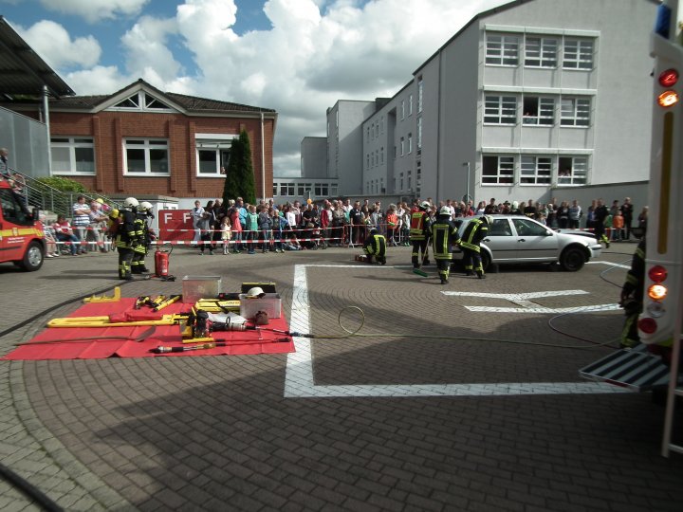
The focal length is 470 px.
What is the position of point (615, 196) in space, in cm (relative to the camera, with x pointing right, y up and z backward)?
(1461, 316, -2483)

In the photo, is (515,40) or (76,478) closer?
(76,478)

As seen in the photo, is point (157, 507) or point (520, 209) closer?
point (157, 507)

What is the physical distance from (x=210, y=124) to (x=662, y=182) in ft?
89.2

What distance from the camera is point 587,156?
29797mm

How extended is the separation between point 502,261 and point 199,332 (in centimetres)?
975

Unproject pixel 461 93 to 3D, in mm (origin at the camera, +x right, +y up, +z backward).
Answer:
(8002, 10848, -31016)

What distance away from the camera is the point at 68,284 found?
10867mm

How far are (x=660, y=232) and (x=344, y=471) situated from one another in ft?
9.61

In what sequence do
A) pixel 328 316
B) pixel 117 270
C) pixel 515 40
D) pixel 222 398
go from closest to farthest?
1. pixel 222 398
2. pixel 328 316
3. pixel 117 270
4. pixel 515 40

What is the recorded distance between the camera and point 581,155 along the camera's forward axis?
97.2 feet

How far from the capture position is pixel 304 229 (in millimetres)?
20266

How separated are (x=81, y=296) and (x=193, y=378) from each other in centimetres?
570

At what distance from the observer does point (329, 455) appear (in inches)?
142

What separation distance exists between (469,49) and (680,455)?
30338 millimetres

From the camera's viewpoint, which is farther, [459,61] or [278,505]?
[459,61]

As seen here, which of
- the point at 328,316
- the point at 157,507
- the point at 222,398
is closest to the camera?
the point at 157,507

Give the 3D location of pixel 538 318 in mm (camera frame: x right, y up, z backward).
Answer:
(3594, -1134, -8492)

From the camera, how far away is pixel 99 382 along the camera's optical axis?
5.08 metres

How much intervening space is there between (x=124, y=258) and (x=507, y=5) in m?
27.2

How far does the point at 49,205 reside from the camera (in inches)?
768

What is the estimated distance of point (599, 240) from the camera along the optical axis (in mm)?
20625

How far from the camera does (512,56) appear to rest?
2889 cm
